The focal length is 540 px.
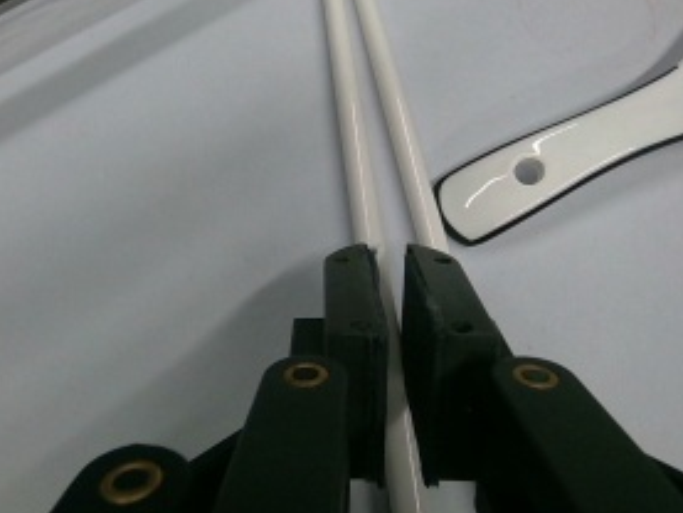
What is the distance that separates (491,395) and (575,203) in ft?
0.258

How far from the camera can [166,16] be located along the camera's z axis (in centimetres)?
13.7

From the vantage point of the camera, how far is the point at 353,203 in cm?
11.9

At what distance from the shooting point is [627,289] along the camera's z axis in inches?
4.97

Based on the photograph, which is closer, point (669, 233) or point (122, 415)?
point (122, 415)

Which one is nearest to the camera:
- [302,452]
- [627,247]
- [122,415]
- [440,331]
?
[302,452]

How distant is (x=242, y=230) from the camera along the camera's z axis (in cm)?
12.2

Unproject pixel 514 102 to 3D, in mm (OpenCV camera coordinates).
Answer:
(45, -40, 138)

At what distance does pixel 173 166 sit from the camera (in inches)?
4.93

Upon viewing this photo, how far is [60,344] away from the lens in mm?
112

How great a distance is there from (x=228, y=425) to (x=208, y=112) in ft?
0.241

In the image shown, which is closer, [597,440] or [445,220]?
[597,440]

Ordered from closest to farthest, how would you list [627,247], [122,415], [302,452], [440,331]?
[302,452] → [440,331] → [122,415] → [627,247]

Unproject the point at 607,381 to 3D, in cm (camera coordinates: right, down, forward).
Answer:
(6.0, 2.8, 12.0)

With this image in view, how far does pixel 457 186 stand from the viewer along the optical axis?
0.416 feet

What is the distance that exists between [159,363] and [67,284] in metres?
0.027

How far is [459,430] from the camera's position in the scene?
77 mm

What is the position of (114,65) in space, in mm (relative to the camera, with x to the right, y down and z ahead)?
(-56, -47, 132)

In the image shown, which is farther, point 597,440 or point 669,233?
point 669,233

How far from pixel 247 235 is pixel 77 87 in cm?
5.6

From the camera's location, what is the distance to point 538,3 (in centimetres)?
14.8

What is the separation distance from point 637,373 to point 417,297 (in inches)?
2.63

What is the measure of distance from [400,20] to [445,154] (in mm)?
40
